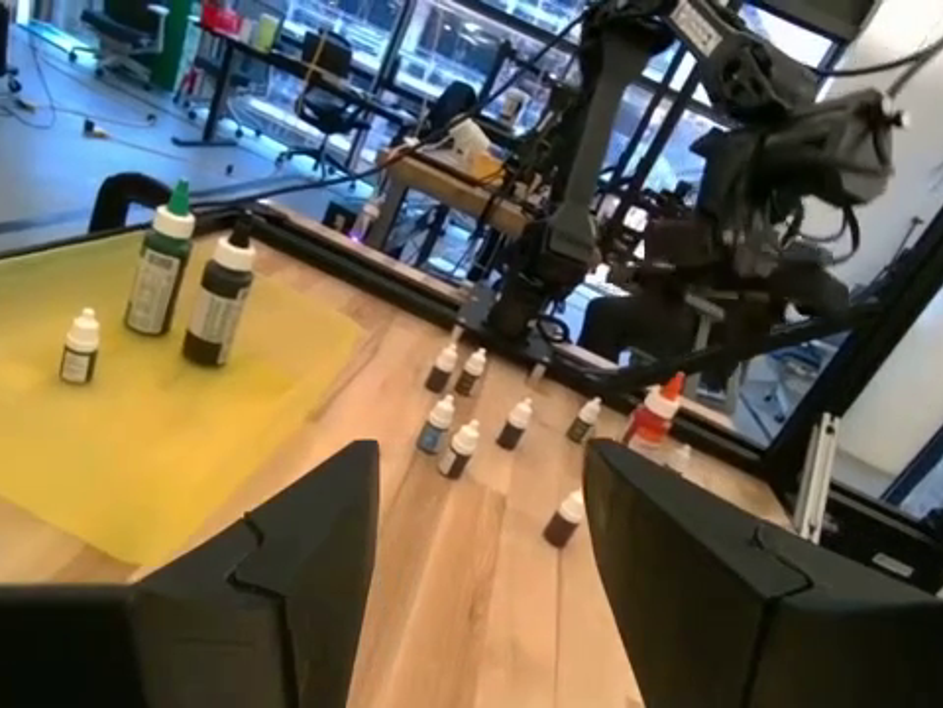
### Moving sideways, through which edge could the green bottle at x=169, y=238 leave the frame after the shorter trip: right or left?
Left.

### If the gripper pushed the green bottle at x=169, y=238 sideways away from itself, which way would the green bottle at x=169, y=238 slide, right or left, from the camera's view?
Left.

